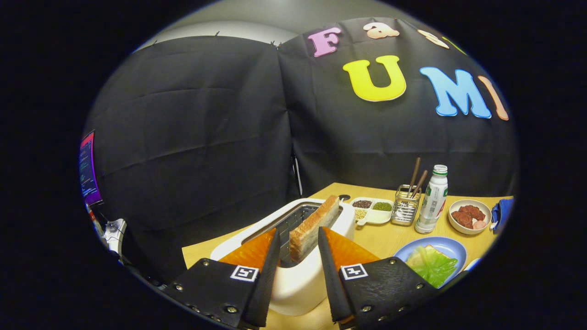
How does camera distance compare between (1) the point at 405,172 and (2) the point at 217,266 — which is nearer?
(2) the point at 217,266

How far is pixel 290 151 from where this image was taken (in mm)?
1003

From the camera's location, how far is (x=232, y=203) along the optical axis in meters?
0.76

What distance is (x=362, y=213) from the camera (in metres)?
0.41

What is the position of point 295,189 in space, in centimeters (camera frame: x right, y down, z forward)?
(-2.0, 14.9, 106.5)

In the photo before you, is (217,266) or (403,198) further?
(403,198)

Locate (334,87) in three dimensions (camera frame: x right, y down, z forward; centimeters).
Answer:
(20.4, -53.9, 71.2)

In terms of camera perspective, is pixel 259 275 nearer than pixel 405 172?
Yes

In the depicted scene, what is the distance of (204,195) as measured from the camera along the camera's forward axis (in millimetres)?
657

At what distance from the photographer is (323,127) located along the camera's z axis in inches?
32.55

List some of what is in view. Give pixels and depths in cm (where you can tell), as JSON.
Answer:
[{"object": "toaster", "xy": [300, 279], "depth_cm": 8.8}, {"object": "plate", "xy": [451, 246]}, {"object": "greens", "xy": [432, 266]}, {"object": "bread slice", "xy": [312, 228]}]

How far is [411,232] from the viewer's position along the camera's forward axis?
290mm

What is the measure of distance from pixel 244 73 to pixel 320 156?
80.8 cm

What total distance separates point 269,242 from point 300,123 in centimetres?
92.9

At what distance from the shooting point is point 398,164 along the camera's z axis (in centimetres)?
58.1

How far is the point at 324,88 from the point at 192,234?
121.4 centimetres

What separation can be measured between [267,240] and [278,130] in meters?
0.89

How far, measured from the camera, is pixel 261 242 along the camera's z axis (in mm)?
114
